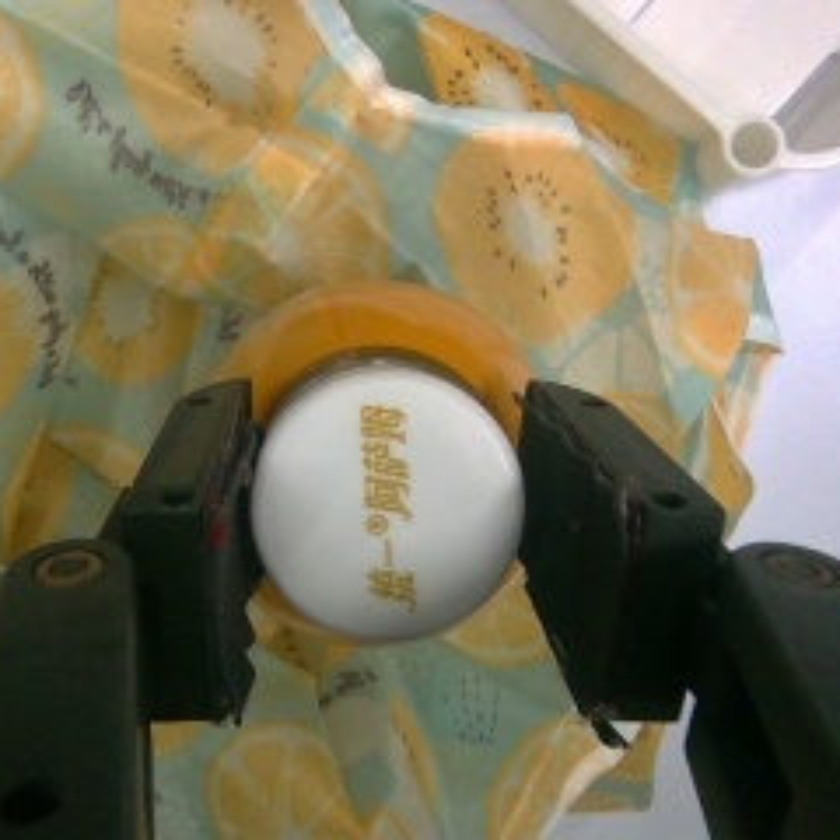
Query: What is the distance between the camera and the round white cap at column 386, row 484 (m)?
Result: About 0.09 m.
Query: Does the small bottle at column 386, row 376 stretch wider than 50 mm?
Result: No.
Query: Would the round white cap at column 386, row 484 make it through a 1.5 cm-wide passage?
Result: No.
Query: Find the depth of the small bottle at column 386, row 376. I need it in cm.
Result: About 9 cm.
